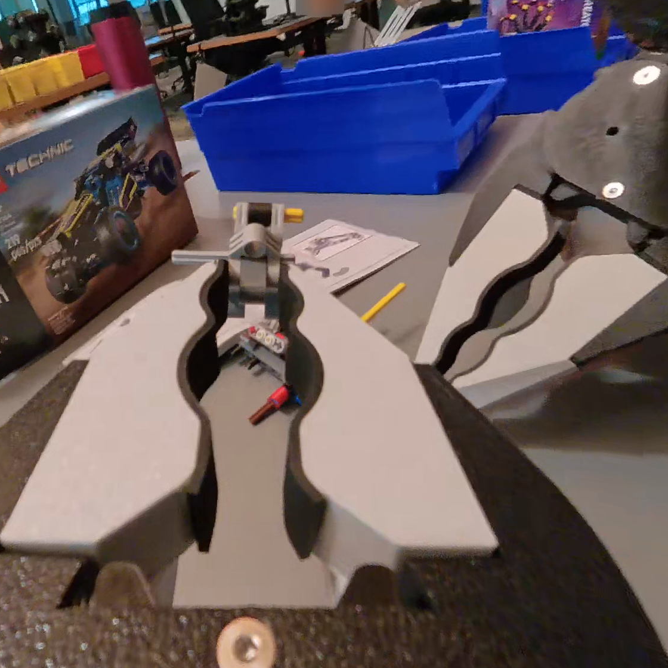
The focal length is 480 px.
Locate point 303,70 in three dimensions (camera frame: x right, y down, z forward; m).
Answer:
(-0.049, -0.355, 0.636)

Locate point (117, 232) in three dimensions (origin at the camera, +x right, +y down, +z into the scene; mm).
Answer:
(-182, -84, 368)

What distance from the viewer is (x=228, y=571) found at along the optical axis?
19.4cm

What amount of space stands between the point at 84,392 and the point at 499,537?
70 mm

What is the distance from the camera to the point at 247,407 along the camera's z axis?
0.267 metres

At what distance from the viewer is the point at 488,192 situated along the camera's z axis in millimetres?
220

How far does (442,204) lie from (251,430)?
0.959 ft

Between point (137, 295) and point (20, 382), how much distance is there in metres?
0.118

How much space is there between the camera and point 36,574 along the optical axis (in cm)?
5.5

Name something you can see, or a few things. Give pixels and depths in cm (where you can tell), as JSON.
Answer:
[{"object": "Lego box", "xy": [12, 238], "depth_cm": 28.9}, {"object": "grey Technic assembly", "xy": [257, 244], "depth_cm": 14.2}, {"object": "loose yellow axle", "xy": [383, 302]}]

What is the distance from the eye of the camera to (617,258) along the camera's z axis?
192mm

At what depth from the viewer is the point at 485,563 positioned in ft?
0.223

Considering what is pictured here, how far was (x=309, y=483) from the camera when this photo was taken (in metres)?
0.073

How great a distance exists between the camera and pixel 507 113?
0.705 meters
